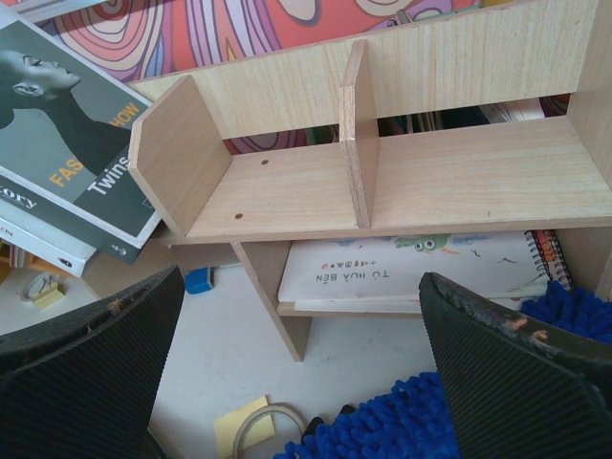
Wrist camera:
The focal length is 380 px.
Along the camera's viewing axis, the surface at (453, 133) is 15in out.
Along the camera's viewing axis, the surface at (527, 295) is 14in out.
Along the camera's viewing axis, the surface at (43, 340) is 3in out.
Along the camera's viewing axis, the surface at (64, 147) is 14in out.
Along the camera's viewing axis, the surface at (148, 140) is 13in out.
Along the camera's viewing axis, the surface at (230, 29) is 25in out.
